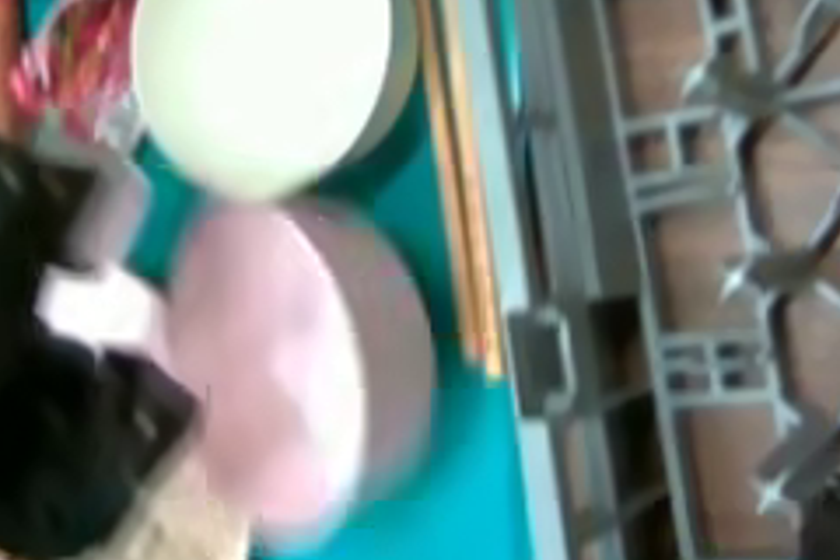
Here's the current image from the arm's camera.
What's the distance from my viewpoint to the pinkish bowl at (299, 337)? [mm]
The camera is 403 mm from the pinkish bowl at (299, 337).

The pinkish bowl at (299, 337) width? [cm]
Best guess: 9.2 cm.

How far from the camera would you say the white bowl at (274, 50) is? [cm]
Roughly 42.6 cm.

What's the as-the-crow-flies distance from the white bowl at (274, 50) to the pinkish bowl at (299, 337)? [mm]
It comes to 106 mm.

